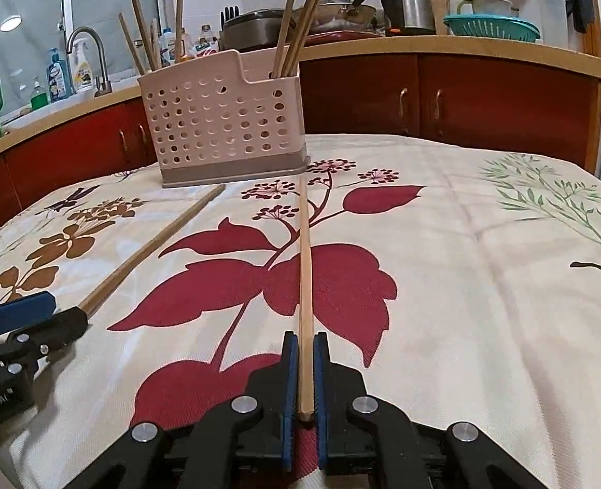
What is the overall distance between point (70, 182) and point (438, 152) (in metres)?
0.922

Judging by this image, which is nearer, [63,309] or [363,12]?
[63,309]

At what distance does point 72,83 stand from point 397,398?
5.424 feet

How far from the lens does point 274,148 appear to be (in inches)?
13.12

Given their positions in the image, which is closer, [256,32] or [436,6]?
[436,6]

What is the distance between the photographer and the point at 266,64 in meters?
0.334

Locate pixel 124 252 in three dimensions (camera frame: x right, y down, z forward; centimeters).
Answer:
(-14.6, 0.4, 23.7)

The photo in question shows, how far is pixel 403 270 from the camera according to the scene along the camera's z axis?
0.172 m

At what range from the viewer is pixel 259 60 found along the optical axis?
33.2 cm

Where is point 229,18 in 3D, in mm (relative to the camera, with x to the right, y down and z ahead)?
(-329, -1048, 1182)

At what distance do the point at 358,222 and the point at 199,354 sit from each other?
0.144 metres

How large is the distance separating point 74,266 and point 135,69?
1.560 m

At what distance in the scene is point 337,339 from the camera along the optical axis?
13.5 cm

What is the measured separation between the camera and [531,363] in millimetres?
102

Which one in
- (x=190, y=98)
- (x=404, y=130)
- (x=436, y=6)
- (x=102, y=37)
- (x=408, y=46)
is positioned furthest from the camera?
(x=102, y=37)

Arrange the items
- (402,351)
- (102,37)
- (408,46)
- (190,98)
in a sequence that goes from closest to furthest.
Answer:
(402,351), (190,98), (408,46), (102,37)

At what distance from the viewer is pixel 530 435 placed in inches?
2.99

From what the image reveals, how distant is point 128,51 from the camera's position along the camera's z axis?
4.233 ft

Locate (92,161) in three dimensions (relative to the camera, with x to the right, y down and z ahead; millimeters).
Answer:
(-609, -251, 774)

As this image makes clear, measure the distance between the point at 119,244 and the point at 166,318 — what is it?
0.439 feet

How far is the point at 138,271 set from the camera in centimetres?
20.4

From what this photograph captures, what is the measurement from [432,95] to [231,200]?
52.9 centimetres
